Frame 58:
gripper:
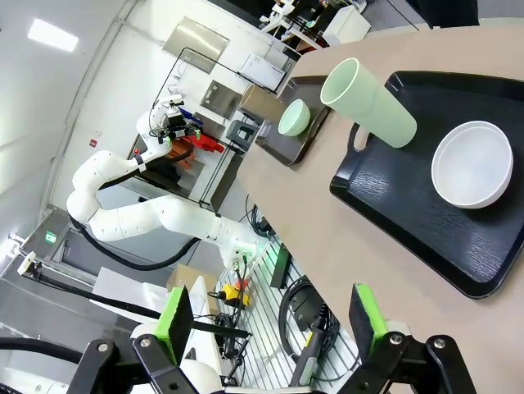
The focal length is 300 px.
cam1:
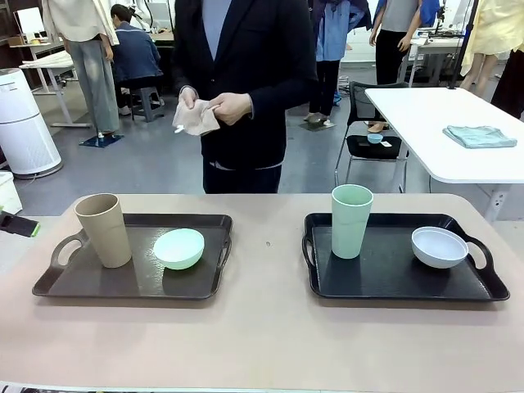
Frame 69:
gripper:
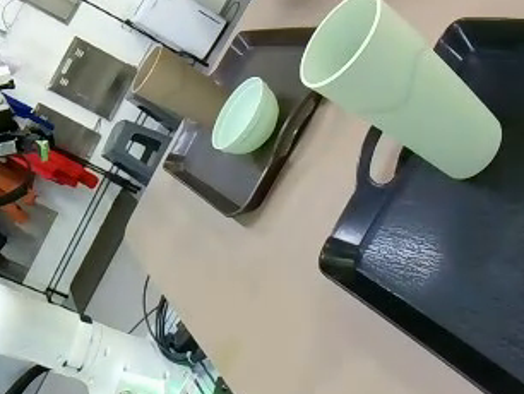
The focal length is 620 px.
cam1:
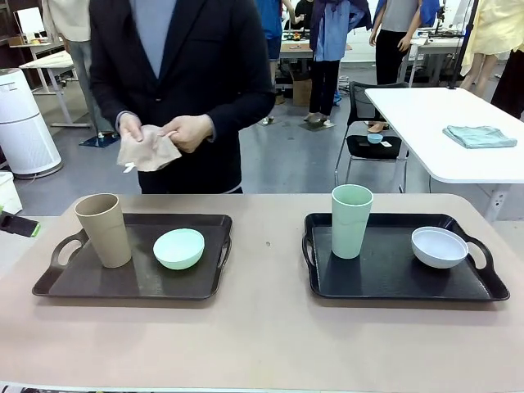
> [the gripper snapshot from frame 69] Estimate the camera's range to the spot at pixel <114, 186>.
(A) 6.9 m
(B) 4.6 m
(B) 4.6 m
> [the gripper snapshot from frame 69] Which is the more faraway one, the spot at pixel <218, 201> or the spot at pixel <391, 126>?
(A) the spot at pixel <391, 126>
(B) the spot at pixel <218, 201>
(B) the spot at pixel <218, 201>
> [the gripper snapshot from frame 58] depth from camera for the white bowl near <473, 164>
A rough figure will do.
0.3 m
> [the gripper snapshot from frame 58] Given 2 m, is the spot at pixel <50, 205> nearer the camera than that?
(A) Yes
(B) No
(B) No
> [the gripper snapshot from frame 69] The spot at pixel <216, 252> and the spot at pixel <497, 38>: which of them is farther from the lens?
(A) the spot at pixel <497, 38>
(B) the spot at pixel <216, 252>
(B) the spot at pixel <216, 252>
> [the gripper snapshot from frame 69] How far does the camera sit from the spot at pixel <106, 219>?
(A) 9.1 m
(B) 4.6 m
(B) 4.6 m
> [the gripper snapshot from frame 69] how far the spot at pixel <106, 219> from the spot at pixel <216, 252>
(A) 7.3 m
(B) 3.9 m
(B) 3.9 m
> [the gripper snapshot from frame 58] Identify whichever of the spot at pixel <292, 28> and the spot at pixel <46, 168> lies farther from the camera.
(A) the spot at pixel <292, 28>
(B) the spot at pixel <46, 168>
(B) the spot at pixel <46, 168>
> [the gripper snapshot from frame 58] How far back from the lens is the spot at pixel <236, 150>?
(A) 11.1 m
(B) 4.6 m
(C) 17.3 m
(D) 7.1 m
(B) 4.6 m
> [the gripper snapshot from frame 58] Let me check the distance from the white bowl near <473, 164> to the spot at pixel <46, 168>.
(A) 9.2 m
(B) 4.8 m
(B) 4.8 m
